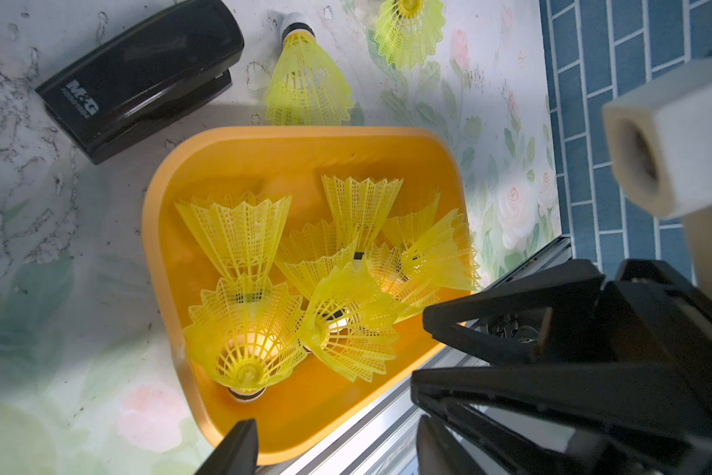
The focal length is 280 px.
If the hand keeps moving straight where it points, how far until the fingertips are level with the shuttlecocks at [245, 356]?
about 2.2 in
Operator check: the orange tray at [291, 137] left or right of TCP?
left
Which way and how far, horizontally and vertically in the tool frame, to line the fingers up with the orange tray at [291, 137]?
left: 1.0 in, then up: 3.0 in
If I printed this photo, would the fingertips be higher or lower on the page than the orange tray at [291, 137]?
lower
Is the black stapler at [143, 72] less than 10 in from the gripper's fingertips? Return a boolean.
true
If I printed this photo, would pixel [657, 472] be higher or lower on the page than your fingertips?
lower
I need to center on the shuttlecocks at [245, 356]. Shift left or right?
left
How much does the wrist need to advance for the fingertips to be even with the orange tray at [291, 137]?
about 4.0 in
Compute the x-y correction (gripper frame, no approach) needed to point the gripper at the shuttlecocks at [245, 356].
left: 2.0 in, then down: 1.0 in
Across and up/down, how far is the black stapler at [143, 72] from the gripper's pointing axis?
left: 3.8 in, then up: 4.1 in
